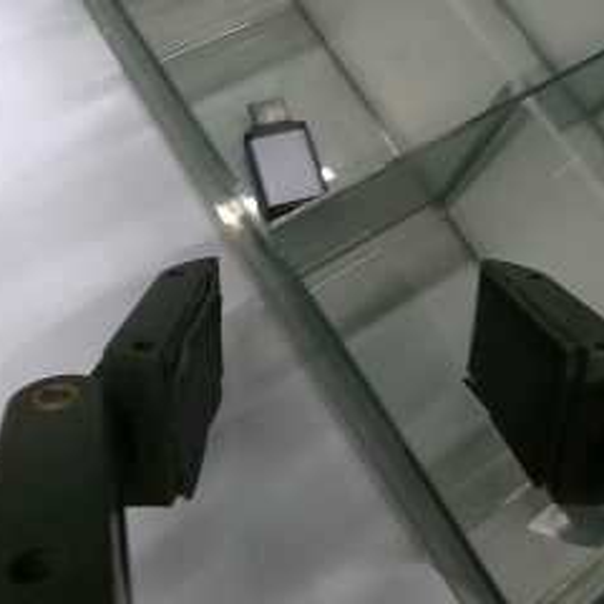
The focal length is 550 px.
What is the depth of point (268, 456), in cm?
10.8
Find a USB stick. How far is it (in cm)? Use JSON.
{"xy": [285, 169], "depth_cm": 11.5}
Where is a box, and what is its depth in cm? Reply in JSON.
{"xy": [539, 190], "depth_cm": 9.4}
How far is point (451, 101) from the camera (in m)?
0.104
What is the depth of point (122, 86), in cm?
12.5
